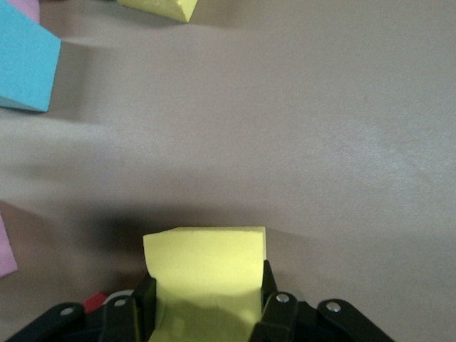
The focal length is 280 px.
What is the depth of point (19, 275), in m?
0.209
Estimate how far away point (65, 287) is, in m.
0.202
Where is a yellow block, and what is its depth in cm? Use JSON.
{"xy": [206, 270], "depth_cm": 12.5}
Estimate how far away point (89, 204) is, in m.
0.203
